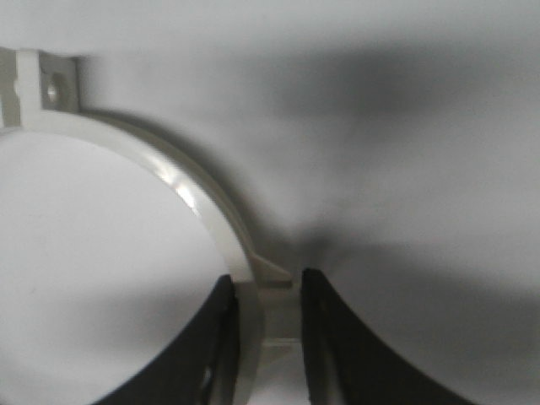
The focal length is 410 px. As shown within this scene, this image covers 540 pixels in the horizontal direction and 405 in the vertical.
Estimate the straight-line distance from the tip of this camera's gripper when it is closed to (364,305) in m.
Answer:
0.034

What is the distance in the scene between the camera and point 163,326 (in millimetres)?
139

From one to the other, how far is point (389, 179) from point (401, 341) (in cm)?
5.3

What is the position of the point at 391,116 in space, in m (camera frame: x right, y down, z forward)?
(0.037, -0.023, 0.124)

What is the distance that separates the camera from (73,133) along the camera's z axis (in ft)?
0.361

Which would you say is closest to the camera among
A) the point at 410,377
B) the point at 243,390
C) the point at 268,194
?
the point at 410,377

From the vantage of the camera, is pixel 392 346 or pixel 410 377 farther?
pixel 392 346

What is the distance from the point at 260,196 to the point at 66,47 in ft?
0.237

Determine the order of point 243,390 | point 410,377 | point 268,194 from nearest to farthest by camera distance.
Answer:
point 410,377 < point 243,390 < point 268,194

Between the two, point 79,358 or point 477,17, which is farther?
point 79,358

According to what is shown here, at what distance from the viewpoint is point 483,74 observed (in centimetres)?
12.1

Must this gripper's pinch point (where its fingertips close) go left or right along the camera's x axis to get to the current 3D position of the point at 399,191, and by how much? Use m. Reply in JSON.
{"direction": "right", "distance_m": 0.037}

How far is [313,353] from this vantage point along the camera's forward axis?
0.095 m

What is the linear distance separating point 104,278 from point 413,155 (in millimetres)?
105

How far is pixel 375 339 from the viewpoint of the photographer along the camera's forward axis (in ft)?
0.262

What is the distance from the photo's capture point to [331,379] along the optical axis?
73mm

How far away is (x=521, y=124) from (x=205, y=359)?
0.362 ft

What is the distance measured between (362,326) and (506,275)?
7.2 centimetres

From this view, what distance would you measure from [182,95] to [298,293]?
0.221 feet

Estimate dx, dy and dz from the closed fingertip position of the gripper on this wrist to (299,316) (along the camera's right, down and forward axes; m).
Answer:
(0.006, 0.004, 0.002)

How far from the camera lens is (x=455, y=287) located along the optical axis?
0.132 metres

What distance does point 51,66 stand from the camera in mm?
111

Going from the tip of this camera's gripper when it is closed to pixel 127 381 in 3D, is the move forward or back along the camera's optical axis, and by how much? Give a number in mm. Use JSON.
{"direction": "back", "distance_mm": 48}

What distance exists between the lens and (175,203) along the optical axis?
0.130m

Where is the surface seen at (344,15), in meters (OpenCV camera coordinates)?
(0.022, -0.051, 0.120)

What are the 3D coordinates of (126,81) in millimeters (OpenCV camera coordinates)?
(-42, -33, 124)
